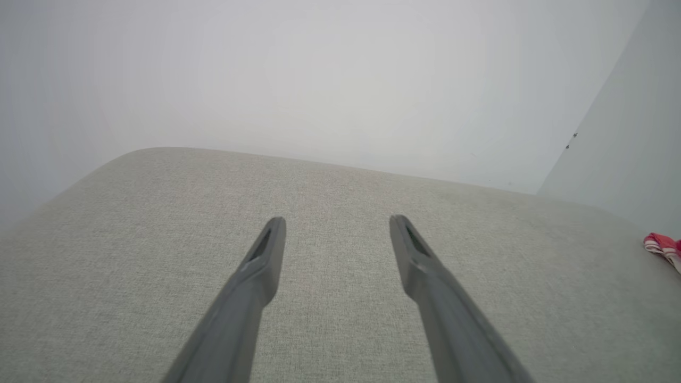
Input: Could you work out the distance between the surface at x=184, y=46 and the surface at x=230, y=317? I need it in meters. Reply in plain English.
Output: As the crow flies, the surface at x=184, y=46 to the surface at x=230, y=317 is 0.619 m.
Input: Which is closer to the camera if you compare the surface at x=233, y=331 and the surface at x=184, y=46? Reply in plain English.
Output: Comparing how far the surface at x=233, y=331 and the surface at x=184, y=46 are from the camera, the nearer is the surface at x=233, y=331.
Input: Does the camera see the surface at x=310, y=189 from a shorter distance than the surface at x=230, y=317?
Output: No
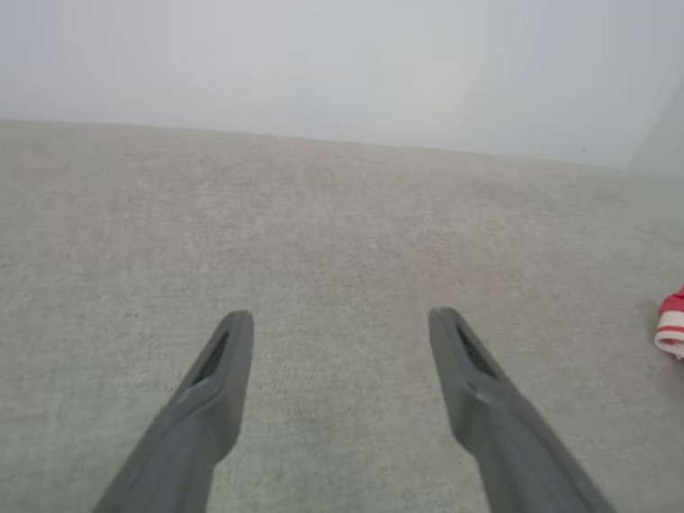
Input: Could you work out the distance between the surface at x=253, y=193 and the surface at x=6, y=49? I need it in meters. Reply in plain English.
Output: As the crow flies, the surface at x=253, y=193 to the surface at x=6, y=49 is 0.325 m.
Input: Which is closer to the camera if you compare the surface at x=6, y=49 and the surface at x=253, y=193? Reply in plain English.
Output: Comparing how far the surface at x=6, y=49 and the surface at x=253, y=193 are from the camera, the nearer is the surface at x=253, y=193.
Input: Does the camera see the surface at x=117, y=418 from a shorter distance than the surface at x=301, y=207?
Output: Yes
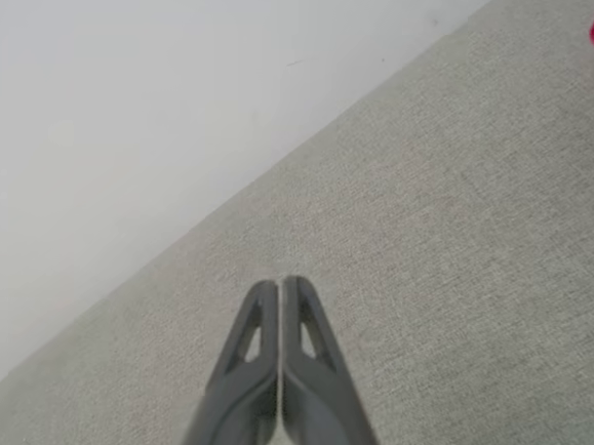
Input: Could you work out the distance between the surface at x=497, y=258 and the surface at x=159, y=18? I need it in meters. Reply in plain English.
Output: As the crow flies, the surface at x=497, y=258 to the surface at x=159, y=18 is 0.392 m.
Input: Which is closer to the camera if you compare the surface at x=551, y=200 and the surface at x=86, y=406? Reply in plain English.
Output: Comparing how far the surface at x=551, y=200 and the surface at x=86, y=406 are from the camera, the nearer is the surface at x=551, y=200.
Input: Does the camera see the surface at x=443, y=254 from a shorter distance than the surface at x=159, y=18?
Output: Yes
